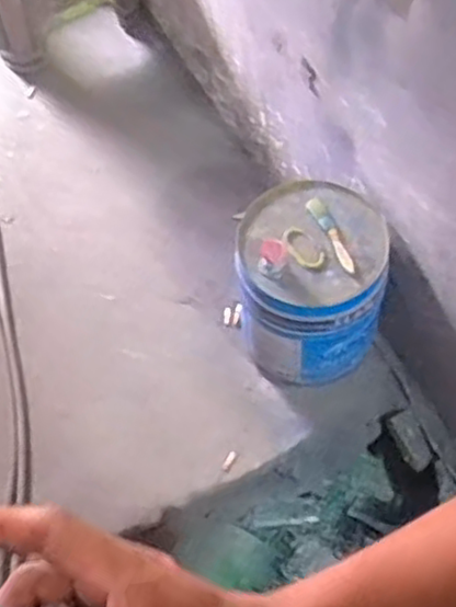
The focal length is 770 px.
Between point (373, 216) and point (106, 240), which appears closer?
point (373, 216)

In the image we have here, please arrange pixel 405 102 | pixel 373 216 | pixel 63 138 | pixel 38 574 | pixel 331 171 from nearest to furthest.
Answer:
pixel 38 574 → pixel 405 102 → pixel 373 216 → pixel 331 171 → pixel 63 138

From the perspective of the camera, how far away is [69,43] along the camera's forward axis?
233.1cm

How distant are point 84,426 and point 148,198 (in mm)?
666

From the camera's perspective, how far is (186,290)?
186.6 centimetres

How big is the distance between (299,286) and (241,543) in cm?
64.8

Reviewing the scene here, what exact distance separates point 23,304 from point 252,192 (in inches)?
25.59

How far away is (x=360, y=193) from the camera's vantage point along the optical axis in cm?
153.0

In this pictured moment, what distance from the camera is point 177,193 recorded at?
2072 millimetres

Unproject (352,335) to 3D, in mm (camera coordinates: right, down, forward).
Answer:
(242, 63, 1486)

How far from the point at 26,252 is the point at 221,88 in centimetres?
68.9

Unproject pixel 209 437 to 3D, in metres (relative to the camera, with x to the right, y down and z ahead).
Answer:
(-0.037, 0.283, 1.613)

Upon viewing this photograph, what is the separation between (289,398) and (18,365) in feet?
2.021

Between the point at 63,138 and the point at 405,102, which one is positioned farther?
the point at 63,138

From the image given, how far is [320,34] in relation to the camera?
143.5 centimetres

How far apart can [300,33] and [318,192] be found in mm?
312

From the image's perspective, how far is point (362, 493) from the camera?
182.9 centimetres

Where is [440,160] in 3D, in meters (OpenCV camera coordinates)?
(0.334, -0.224, 1.214)

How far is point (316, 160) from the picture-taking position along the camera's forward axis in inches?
66.67

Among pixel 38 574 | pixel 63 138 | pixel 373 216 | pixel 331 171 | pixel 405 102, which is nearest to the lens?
pixel 38 574

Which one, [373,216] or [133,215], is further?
[133,215]

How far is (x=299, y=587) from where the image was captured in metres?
0.359

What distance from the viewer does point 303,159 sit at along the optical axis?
1771 mm
